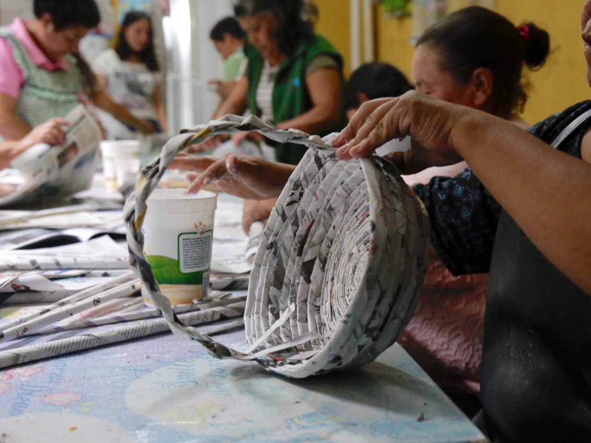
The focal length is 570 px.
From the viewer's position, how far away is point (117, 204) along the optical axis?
1676mm

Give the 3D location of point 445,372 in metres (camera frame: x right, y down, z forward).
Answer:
(0.30, 0.30, 1.14)

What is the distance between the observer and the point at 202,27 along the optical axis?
4.18m

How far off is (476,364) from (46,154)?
1192 mm

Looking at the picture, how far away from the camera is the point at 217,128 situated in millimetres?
572

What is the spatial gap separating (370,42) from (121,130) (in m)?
1.87

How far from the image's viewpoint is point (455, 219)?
89 centimetres

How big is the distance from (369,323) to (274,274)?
0.22m

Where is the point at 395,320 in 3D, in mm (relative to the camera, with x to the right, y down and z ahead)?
(96, 95, 543)

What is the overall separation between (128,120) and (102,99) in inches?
22.2

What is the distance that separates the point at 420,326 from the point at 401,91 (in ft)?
3.37

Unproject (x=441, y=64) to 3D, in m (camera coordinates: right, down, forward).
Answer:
(0.31, -0.34, 1.23)

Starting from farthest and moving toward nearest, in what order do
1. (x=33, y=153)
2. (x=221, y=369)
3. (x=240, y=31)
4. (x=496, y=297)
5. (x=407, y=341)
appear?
(x=240, y=31) → (x=33, y=153) → (x=407, y=341) → (x=496, y=297) → (x=221, y=369)

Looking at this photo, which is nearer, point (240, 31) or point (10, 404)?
point (10, 404)

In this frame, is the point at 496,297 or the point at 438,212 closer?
the point at 496,297

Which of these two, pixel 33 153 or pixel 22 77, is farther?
pixel 22 77

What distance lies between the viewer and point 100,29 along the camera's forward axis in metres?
3.69

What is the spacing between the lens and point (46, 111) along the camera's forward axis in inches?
85.4

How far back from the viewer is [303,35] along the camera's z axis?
93.4 inches

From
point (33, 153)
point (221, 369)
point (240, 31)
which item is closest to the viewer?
point (221, 369)

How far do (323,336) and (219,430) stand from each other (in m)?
0.19

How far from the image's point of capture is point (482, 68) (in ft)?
3.94

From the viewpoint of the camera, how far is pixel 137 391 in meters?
0.57
